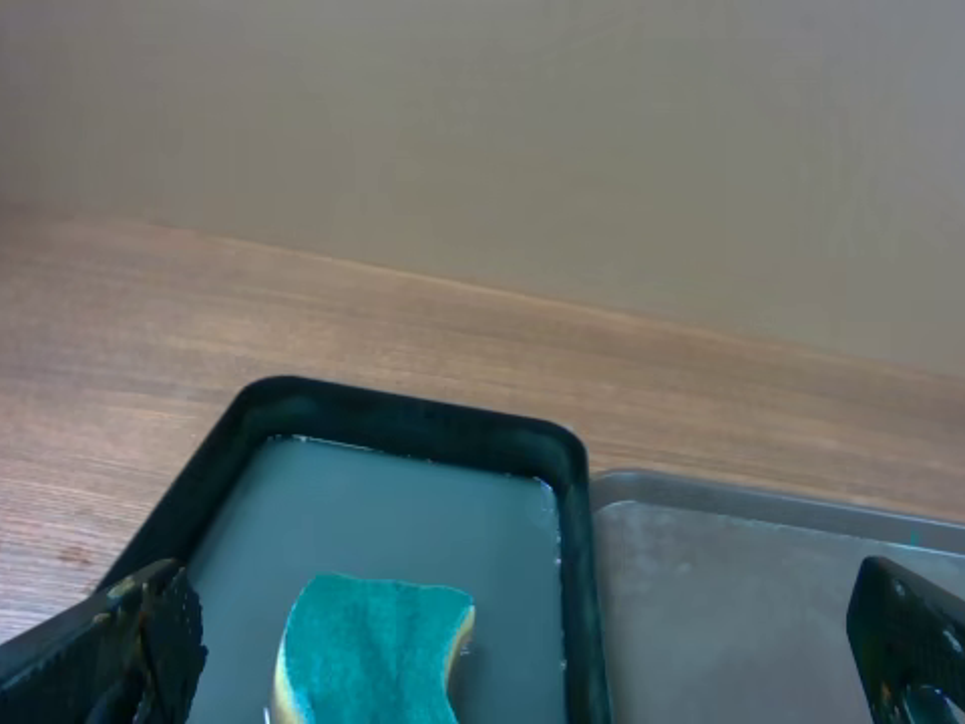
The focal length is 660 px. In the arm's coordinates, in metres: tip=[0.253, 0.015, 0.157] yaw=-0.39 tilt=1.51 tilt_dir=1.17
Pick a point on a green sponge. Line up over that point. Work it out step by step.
Green sponge: at (374, 634)
Spot straight below the gripper: below the picture
Error right in the picture ≈ -0.029 m
Error up in the picture ≈ 0.094 m
Picture right, in the arm's axes = (cos(yaw), sin(yaw)) = (cos(-0.39), sin(-0.39)) = (0.925, -0.380)
Picture up, in the arm's axes = (-sin(yaw), cos(yaw)) = (0.380, 0.925)
Move = error right × picture right + error up × picture up = -0.029 × (0.925, -0.380) + 0.094 × (0.380, 0.925) = (0.009, 0.098) m
Target = tip + move = (0.253, 0.015) + (0.009, 0.098) = (0.262, 0.113) m
Length of the move = √(0.009² + 0.098²) = 0.098 m
Lined up to begin with (within 0.02 m)? 0.098 ≥ 0.02, so no
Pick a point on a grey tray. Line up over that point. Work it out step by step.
Grey tray: at (728, 560)
Spot straight below the gripper: below the picture
Error right in the picture ≈ 0.147 m
Error up in the picture ≈ 0.194 m
Picture right, in the arm's axes = (cos(yaw), sin(yaw)) = (cos(-0.39), sin(-0.39)) = (0.925, -0.380)
Picture up, in the arm's axes = (-sin(yaw), cos(yaw)) = (0.380, 0.925)
Move = error right × picture right + error up × picture up = 0.147 × (0.925, -0.380) + 0.194 × (0.380, 0.925) = (0.210, 0.124) m
Target = tip + move = (0.253, 0.015) + (0.210, 0.124) = (0.463, 0.139) m
Length of the move = √(0.210² + 0.124²) = 0.244 m
Lined up to begin with (within 0.02 m)? 0.244 ≥ 0.02, so no
